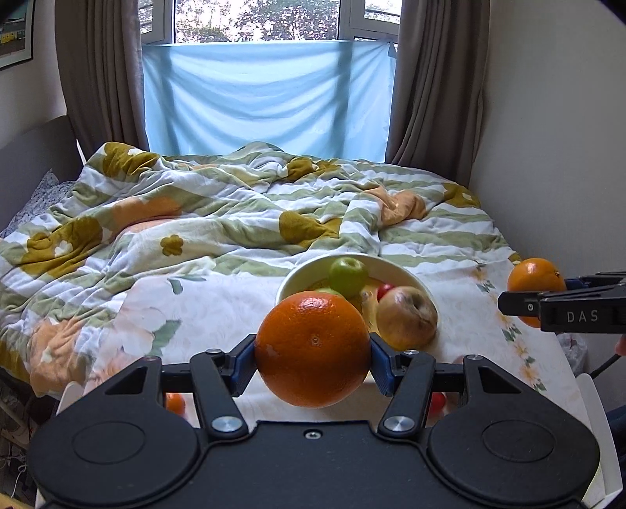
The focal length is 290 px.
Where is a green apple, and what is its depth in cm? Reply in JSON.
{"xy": [348, 273], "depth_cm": 35.3}
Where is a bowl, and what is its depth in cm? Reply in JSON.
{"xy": [381, 269], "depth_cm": 39.7}
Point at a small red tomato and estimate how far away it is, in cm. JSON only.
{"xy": [438, 400], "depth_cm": 25.5}
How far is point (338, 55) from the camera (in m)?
1.113
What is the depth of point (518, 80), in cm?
74.4
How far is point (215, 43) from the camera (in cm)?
102.6
